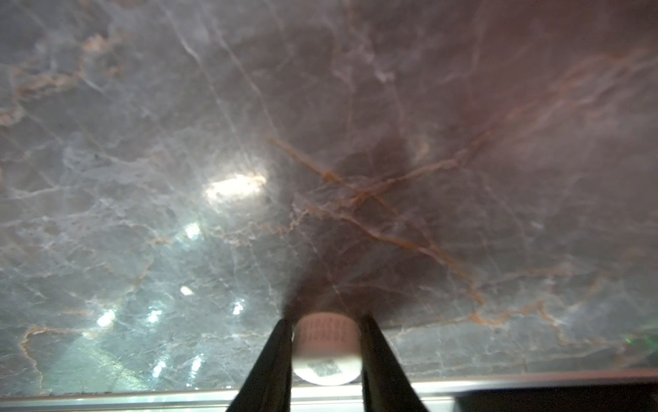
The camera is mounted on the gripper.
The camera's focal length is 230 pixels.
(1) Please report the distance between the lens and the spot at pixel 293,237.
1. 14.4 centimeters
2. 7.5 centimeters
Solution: 2.
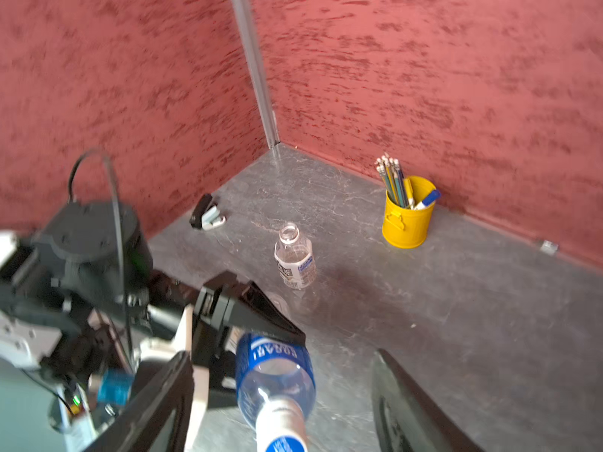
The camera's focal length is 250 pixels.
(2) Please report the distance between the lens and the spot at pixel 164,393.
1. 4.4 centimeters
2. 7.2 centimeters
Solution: 2.
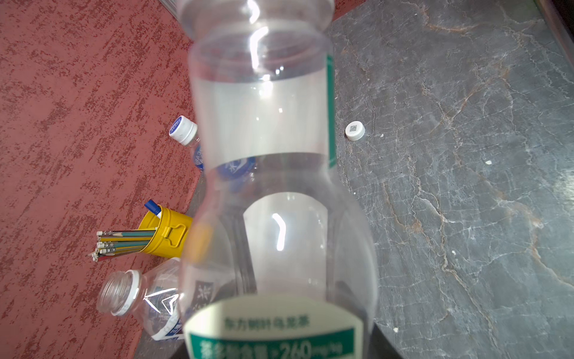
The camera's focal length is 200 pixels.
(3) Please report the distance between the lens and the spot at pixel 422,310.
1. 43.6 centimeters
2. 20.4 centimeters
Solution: 2.
